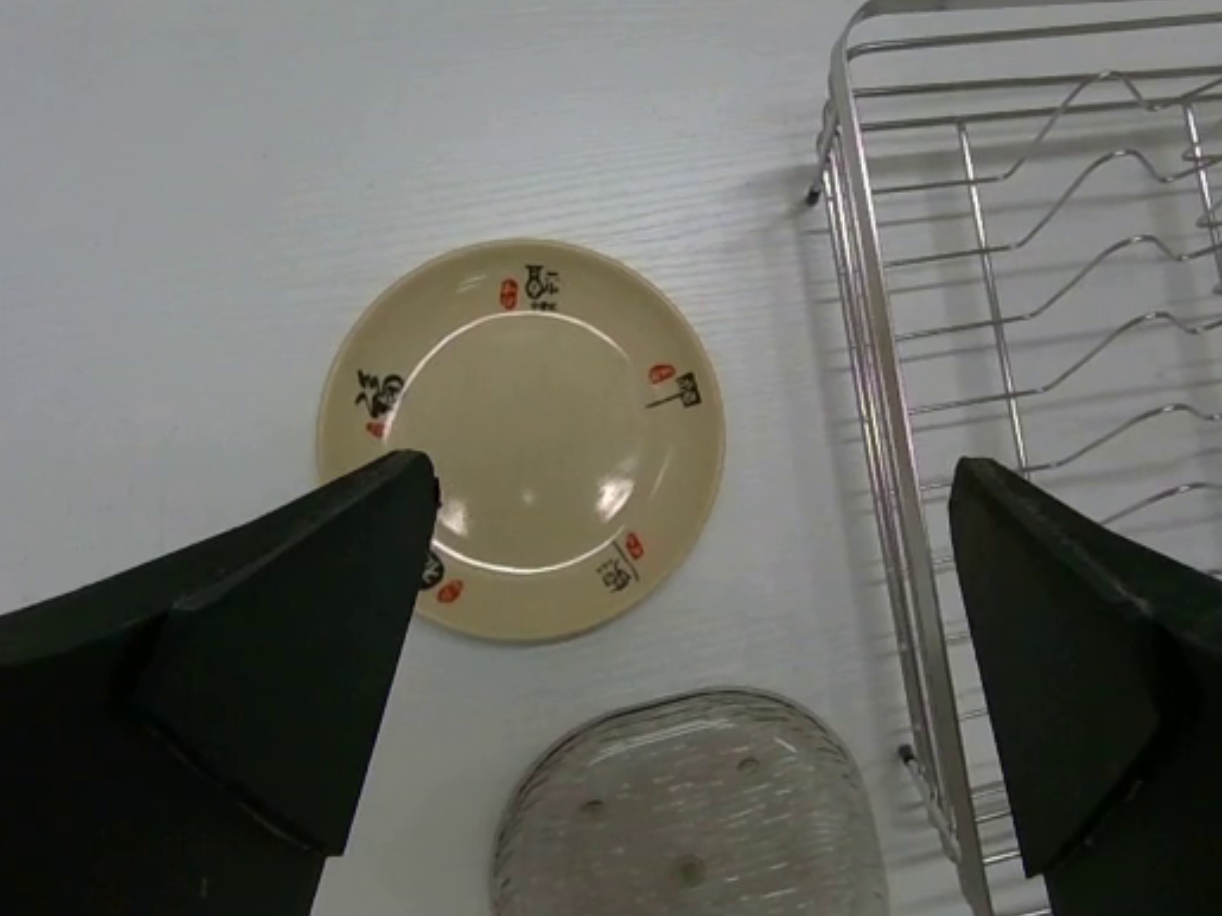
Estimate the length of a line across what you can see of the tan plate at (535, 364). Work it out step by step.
True size ≈ 15.1 cm
Edge pixels: (412, 274), (646, 593)
Apparent size = √((646 - 412)² + (593 - 274)²) = 396 px
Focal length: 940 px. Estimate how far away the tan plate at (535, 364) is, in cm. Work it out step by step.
Distance from the camera = focal length × true size / apparent size = 940 × 15.1 / 396 = 35.8 cm
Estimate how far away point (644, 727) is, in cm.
36.0
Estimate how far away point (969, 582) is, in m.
0.138
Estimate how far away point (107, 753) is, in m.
0.074
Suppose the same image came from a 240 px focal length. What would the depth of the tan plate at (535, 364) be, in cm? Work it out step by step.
Distance from the camera = focal length × true size / apparent size = 240 × 15.1 / 396 = 9.2 cm
